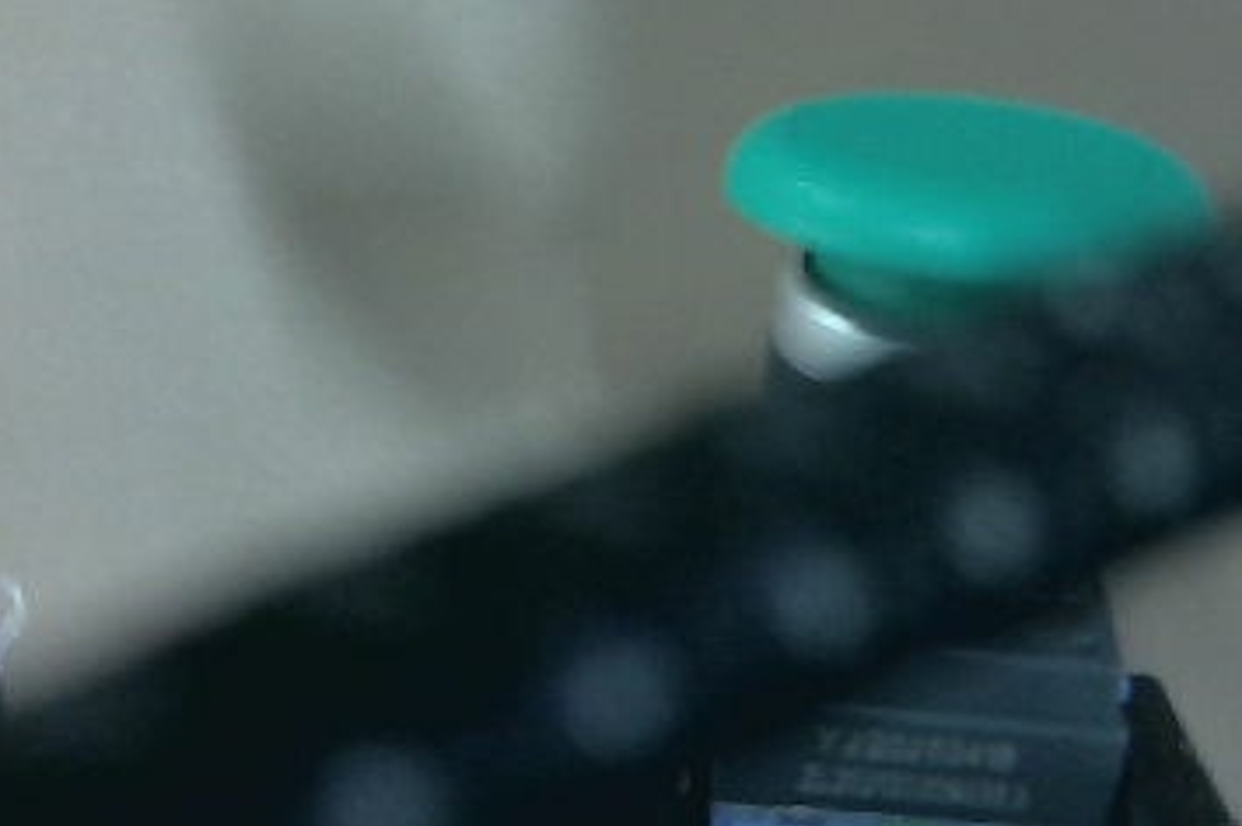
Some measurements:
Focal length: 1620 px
How long is the green button at (932,204)?
4.3 centimetres.
Camera-to-green button at (932,204) range?
14.0 centimetres.
